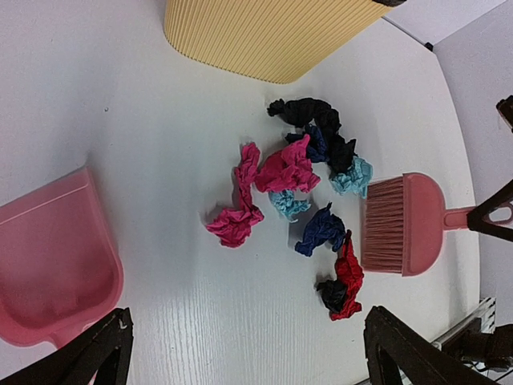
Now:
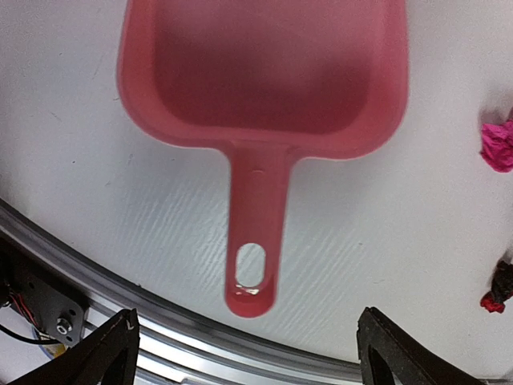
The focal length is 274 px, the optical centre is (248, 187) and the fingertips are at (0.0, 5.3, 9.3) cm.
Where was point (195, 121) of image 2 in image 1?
[36, 327]
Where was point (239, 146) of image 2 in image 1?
[57, 334]
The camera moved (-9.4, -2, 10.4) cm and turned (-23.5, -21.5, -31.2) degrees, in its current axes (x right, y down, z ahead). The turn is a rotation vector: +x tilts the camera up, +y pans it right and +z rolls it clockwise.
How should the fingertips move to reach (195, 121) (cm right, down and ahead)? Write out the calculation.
In image 1: (36, 327)
Lens distortion: too large to triangulate
Estimated depth: about 14.1 cm
Right of the camera: about -2.9 cm
Down from the camera: about -3.5 cm
From the fingertips = (right, down, depth) - fingertips = (-2.9, -3.5, 14.1) - (0.0, 5.3, 9.3) = (-2.9, -8.8, 4.8) cm
Would closing now pinch that exact spot? no
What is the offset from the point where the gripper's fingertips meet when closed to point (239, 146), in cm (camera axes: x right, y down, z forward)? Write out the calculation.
In image 1: (57, 334)
Lens distortion: too large to triangulate
Estimated depth: about 12.0 cm
Right of the camera = (x - centre x) * depth / focal length = (239 - 248) * 12.0 / 274 = -0.4 cm
Down from the camera = (y - centre y) * depth / focal length = (146 - 187) * 12.0 / 274 = -1.8 cm
From the fingertips = (right, down, depth) - fingertips = (-0.4, -1.8, 12.0) - (0.0, 5.3, 9.3) = (-0.4, -7.1, 2.7) cm
Would closing now pinch that exact spot? no
